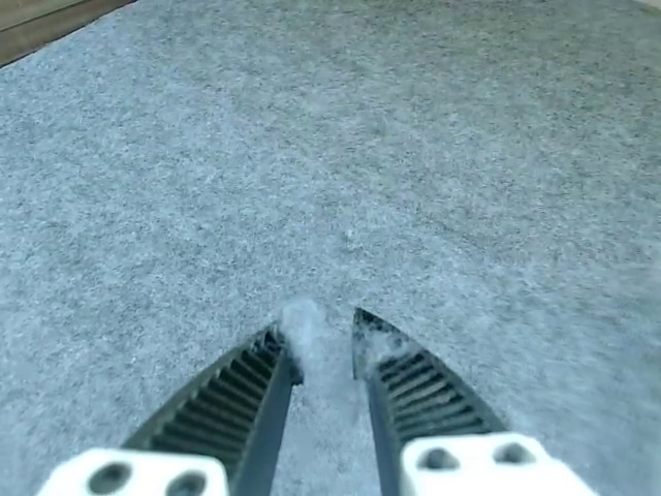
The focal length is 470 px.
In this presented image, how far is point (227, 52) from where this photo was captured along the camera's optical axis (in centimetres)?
33.5

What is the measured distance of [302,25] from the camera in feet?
1.14

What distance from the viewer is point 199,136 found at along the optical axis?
11.16 inches

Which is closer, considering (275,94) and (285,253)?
(285,253)

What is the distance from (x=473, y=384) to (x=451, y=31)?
25.5cm

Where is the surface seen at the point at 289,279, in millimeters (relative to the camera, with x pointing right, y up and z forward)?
(-19, -15, 221)

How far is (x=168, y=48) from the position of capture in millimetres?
343

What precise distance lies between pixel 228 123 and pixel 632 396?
249 millimetres

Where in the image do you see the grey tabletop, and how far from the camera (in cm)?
(414,155), 26.3 cm

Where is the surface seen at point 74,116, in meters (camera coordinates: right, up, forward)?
(-0.165, 0.085, 0.303)

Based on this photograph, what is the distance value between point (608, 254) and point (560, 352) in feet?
0.19

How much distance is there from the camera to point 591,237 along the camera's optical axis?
0.22 m

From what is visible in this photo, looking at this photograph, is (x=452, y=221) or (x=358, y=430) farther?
(x=452, y=221)

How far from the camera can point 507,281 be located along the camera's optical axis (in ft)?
0.70

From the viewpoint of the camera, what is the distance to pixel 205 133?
28.5cm

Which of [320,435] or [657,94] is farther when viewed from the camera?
[657,94]

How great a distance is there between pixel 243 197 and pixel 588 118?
203mm

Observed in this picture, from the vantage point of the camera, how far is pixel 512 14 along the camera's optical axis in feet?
1.11
